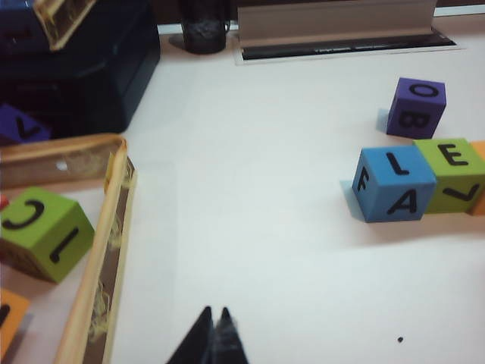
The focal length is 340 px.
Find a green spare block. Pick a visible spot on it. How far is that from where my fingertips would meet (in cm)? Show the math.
Where the fingertips would meet: at (215, 320), depth ≈ 9.5 cm
Green spare block: at (46, 234), depth ≈ 25.6 cm
Ahead = object depth − fingertip depth = 25.6 − 9.5 = 16.1 cm
Right of the fingertips ≈ -14.0 cm
Down from the fingertips ≈ 0.0 cm
Distance = √(ahead² + right² + down²) = √(16.1² + (-14.0)² + 0.0²) = 21.3 cm
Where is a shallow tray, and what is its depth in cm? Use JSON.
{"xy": [114, 250], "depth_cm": 28.5}
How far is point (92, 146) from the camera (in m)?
0.346
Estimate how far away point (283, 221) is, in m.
0.326
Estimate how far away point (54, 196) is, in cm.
28.1
